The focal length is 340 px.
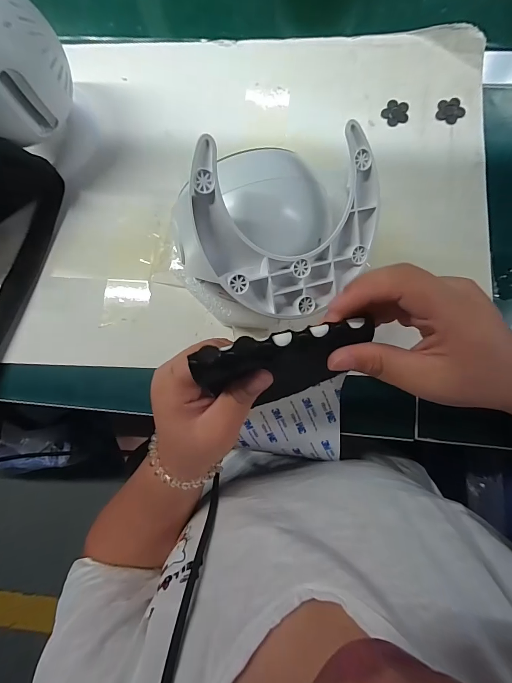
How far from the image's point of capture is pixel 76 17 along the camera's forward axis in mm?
667

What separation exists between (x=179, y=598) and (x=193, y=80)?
0.460 metres

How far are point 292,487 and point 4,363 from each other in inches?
11.55

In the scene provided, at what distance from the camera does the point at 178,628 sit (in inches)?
8.06

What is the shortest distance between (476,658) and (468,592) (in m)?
0.028

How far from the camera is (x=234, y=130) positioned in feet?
1.108

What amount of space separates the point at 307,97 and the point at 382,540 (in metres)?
0.398

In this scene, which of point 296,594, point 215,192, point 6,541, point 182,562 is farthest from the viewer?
point 6,541

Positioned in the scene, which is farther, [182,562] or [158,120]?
[158,120]

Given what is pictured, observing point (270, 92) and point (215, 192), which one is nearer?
point (215, 192)

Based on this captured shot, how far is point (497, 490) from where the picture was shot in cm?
46.2

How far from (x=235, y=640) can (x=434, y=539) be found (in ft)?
0.442

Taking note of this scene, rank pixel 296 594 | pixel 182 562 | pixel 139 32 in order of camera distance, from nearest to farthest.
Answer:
1. pixel 296 594
2. pixel 182 562
3. pixel 139 32

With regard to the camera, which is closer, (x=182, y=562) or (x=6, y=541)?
(x=182, y=562)

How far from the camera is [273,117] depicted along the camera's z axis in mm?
337

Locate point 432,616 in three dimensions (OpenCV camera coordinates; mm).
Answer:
(97, 150, 188)

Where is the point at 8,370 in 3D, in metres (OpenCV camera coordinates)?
(-0.240, 0.028, 0.326)

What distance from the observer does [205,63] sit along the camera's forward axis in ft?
1.140

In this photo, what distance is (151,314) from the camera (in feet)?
1.064

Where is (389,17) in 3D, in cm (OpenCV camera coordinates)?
(20.7, -50.4, 50.5)

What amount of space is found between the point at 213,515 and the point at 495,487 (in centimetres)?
41.4

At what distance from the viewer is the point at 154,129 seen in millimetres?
342

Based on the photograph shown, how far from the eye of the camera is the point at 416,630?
0.186 meters
